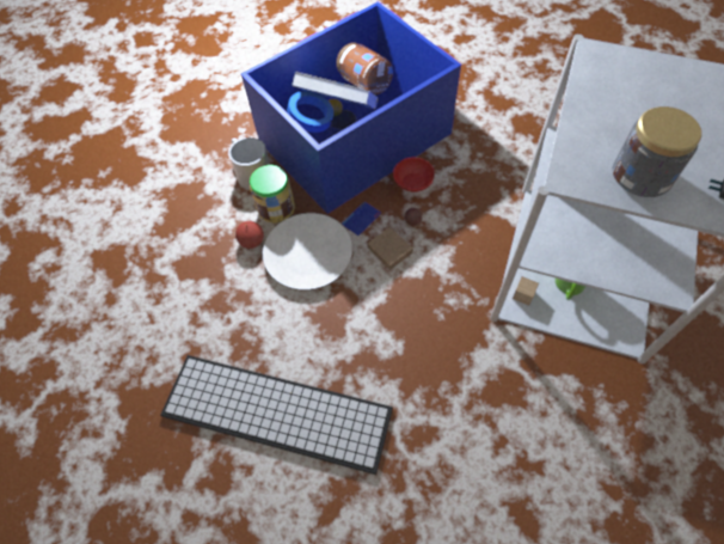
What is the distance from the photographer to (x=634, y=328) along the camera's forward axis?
116.4 centimetres

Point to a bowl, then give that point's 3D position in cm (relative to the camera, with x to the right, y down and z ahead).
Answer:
[413,175], at (12.8, -23.8, 139.2)

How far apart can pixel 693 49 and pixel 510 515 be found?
1.39m

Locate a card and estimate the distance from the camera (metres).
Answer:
(361, 219), 1.334 metres

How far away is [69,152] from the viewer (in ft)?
4.83

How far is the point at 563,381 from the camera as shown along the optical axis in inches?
44.11

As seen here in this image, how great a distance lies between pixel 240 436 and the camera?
1.08 metres

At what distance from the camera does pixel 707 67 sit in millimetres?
940

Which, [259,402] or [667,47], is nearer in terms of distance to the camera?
[259,402]

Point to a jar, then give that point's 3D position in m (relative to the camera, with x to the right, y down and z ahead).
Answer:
[364,68], at (0.007, -0.467, 1.302)

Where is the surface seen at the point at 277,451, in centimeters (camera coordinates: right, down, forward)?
(-15.9, 33.9, 107.2)

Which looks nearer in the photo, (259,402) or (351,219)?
(259,402)

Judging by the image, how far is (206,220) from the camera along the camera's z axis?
4.425 feet

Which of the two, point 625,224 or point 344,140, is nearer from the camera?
point 625,224

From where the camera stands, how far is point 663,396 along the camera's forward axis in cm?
109.9

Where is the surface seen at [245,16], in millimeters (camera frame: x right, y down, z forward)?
(-356, -781, 1731)

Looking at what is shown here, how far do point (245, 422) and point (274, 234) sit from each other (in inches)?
16.88

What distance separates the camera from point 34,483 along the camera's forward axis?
1.06 metres

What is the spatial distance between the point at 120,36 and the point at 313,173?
2.950ft

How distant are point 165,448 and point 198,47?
45.61 inches
